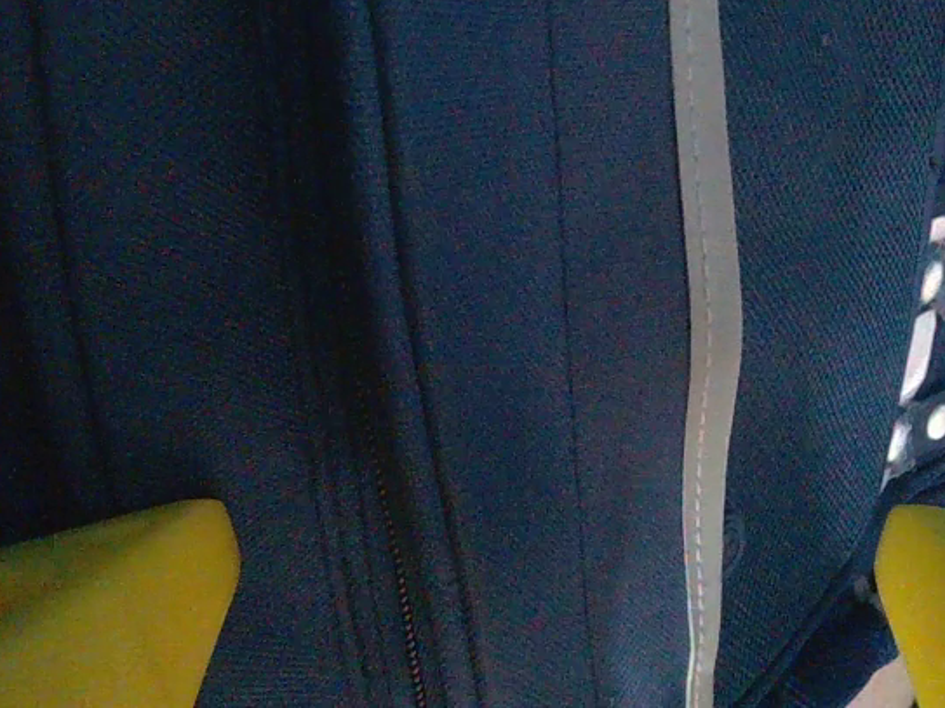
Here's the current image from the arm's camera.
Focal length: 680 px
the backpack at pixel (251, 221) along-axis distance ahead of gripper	14 mm.
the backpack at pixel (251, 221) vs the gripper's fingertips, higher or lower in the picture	Higher.
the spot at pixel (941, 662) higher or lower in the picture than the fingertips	Lower.
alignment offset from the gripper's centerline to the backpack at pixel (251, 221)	40 mm to the left; 41 mm up.
